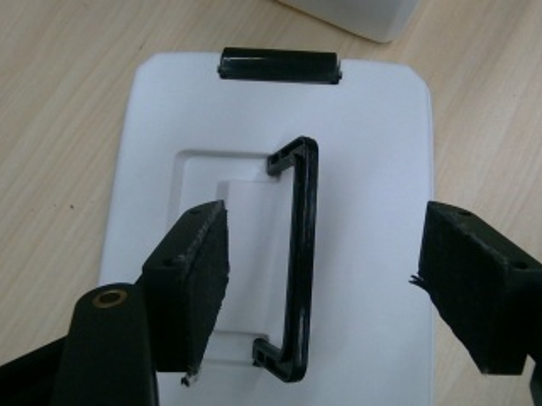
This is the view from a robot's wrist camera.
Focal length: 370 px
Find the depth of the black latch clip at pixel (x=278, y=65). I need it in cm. 20.8 centimetres
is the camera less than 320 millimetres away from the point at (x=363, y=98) yes
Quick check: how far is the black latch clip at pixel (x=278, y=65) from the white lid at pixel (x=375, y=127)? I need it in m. 0.065 metres
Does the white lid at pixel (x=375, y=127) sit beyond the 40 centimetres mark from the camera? no
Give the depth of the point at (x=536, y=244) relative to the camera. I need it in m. 0.208 metres
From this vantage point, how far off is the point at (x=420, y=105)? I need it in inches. 7.9 inches
